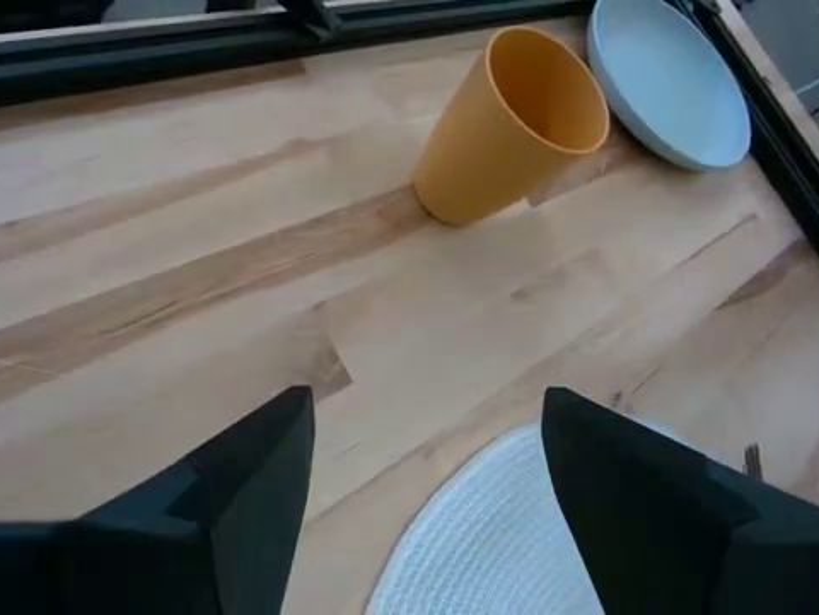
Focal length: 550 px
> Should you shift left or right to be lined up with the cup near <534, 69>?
Right.
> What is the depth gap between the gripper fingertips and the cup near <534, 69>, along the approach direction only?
241 millimetres.
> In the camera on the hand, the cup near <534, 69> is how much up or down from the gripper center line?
78 millimetres up.
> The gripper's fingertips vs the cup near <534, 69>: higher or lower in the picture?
Lower.
